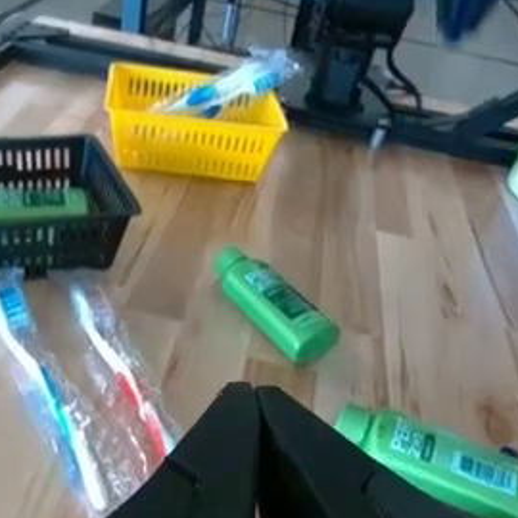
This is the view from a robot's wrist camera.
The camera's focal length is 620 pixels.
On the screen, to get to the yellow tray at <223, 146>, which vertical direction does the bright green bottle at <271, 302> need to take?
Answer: up
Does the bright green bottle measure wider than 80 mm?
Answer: nope
